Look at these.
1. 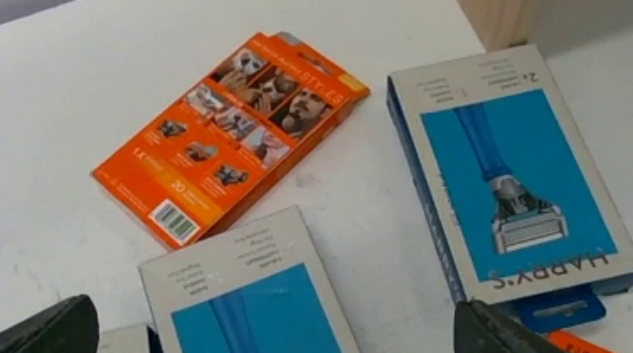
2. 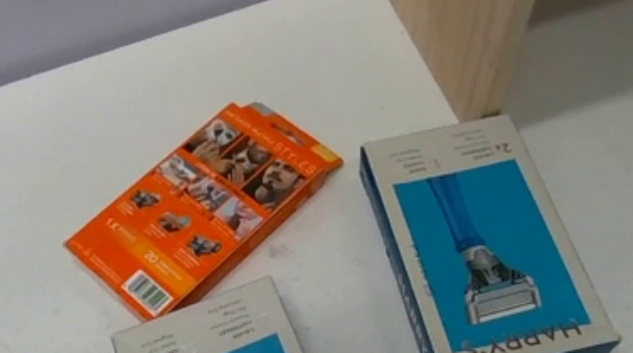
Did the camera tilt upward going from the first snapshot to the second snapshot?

yes

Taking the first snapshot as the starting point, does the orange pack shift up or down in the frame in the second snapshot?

down

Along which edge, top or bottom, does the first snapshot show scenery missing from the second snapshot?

bottom

